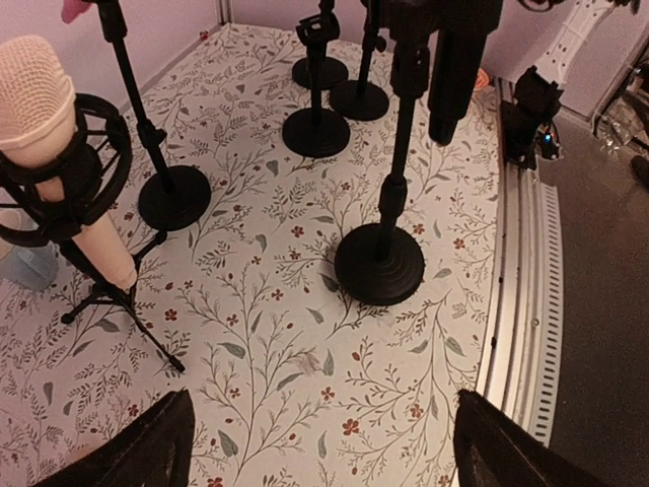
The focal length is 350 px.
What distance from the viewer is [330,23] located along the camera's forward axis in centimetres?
38.2

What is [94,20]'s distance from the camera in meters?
0.44

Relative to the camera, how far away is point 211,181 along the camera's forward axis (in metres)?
0.50

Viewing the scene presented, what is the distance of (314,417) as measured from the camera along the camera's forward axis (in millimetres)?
345

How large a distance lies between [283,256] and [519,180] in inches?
17.02

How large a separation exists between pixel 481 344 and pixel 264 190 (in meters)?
0.36

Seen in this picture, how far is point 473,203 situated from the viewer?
505 mm

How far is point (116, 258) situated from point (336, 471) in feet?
0.99

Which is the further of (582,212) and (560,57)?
(582,212)

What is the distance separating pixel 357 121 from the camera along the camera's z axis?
584mm

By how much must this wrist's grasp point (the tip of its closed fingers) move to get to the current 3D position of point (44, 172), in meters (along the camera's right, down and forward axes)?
(-0.131, -0.083, 0.032)

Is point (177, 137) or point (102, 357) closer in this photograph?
point (102, 357)

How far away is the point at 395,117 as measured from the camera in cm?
59.8

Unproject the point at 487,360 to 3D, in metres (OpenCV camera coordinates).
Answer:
(0.208, 0.153, 0.382)

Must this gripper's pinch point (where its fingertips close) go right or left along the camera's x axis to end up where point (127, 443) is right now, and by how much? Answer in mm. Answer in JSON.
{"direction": "left", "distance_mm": 45}

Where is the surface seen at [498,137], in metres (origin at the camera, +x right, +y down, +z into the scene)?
(0.346, -0.198, 0.597)

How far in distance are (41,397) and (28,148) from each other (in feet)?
1.31

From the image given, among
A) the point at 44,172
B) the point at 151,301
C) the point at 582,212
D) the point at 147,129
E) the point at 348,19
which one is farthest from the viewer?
the point at 348,19

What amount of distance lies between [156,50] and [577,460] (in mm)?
1061

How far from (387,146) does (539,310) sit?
1.155 feet

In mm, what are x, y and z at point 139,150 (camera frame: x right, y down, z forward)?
(-313, -152, 528)

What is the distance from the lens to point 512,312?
41.5 centimetres

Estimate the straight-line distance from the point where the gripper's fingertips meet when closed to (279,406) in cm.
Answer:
29.1

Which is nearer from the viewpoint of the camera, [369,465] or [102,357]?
[369,465]

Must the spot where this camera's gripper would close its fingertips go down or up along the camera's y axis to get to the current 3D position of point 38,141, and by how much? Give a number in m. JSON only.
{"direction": "up", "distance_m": 0.094}

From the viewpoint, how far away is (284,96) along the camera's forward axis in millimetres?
610

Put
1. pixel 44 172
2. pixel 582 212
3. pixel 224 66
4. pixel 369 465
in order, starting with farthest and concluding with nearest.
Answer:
pixel 224 66 > pixel 582 212 > pixel 369 465 > pixel 44 172
